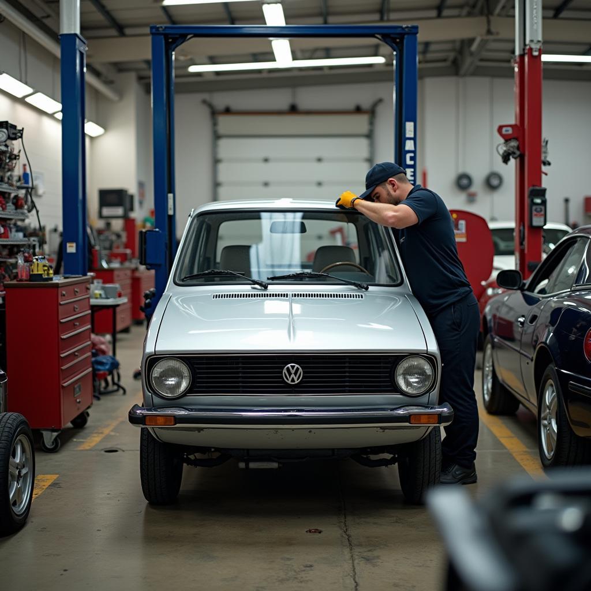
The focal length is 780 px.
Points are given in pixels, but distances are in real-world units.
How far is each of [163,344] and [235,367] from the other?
367 mm

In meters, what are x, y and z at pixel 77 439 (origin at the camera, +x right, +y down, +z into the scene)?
(-1.64, 1.08, 5.84)

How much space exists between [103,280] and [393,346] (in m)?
9.17

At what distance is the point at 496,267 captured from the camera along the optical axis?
10117 millimetres

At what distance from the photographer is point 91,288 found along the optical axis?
8.34m

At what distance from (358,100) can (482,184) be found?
12.5ft

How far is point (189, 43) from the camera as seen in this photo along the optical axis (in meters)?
14.7

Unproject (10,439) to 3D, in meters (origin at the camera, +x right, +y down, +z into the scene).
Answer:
(-1.36, 0.69, 3.73)

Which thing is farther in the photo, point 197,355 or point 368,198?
point 368,198

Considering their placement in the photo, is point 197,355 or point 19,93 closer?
point 197,355

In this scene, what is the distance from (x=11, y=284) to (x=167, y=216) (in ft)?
3.88

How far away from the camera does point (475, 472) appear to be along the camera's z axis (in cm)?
458

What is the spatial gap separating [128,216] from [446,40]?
7.41m

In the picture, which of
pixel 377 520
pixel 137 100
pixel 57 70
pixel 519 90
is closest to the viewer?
pixel 377 520

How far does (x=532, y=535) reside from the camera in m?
1.16

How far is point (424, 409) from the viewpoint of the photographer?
12.1 feet

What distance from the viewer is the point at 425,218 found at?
427 cm

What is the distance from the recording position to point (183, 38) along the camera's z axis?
575cm

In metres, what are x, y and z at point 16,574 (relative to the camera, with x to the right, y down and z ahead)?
(-1.18, 1.18, 3.29)

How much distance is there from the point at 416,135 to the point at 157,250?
2.00 meters

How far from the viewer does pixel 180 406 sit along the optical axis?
12.3 feet

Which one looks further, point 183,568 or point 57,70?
point 57,70

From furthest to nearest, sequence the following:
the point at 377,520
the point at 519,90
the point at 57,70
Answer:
the point at 57,70 → the point at 519,90 → the point at 377,520
